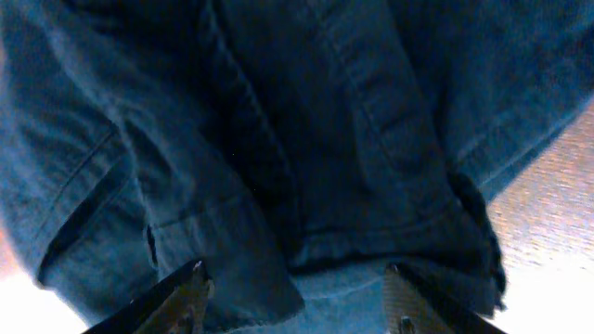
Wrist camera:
fingers-to-navy cloth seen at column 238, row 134 vertical offset, tool frame: up: 2.9 cm
forward reach from fingertips to the navy cloth: 5.4 cm
the navy cloth side relative to gripper (left/right): left
